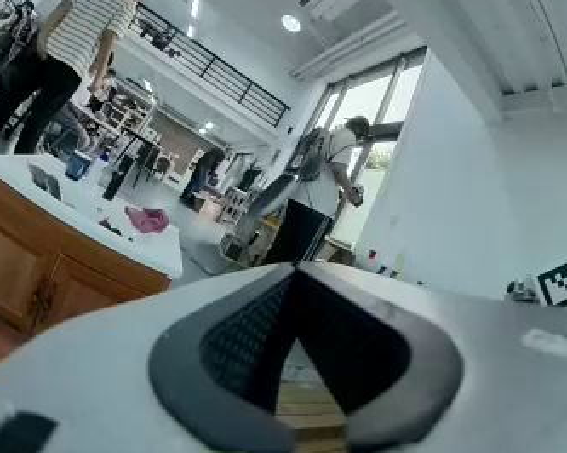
### What is the depth value of the pink towel at pixel (145, 217), in m?
0.89 m

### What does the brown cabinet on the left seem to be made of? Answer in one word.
Wood

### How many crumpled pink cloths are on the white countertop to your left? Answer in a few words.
Just one

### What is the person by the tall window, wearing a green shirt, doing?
The person by the tall window is wearing a white shirt, not a green one.

